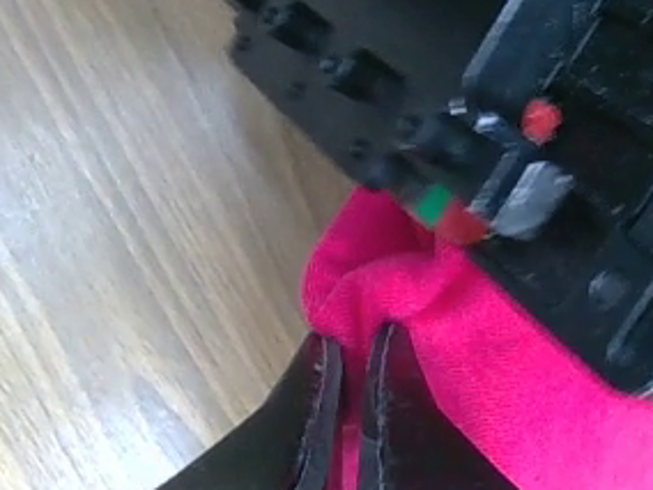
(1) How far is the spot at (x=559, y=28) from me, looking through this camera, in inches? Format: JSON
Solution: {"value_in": 4.0}
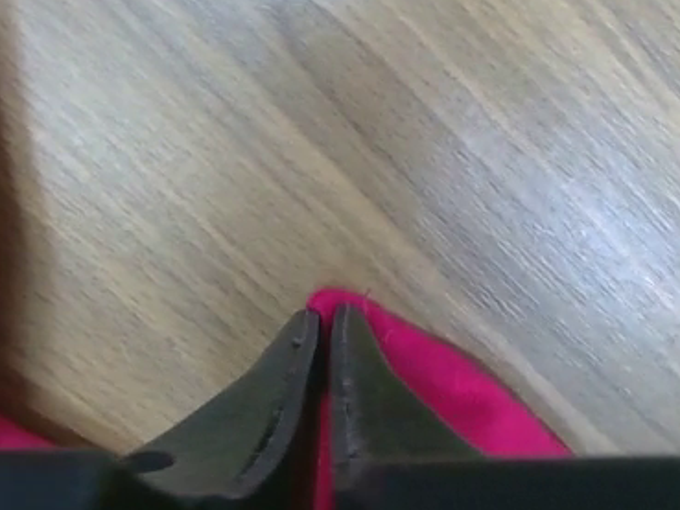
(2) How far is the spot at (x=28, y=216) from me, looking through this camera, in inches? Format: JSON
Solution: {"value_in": 5.6}
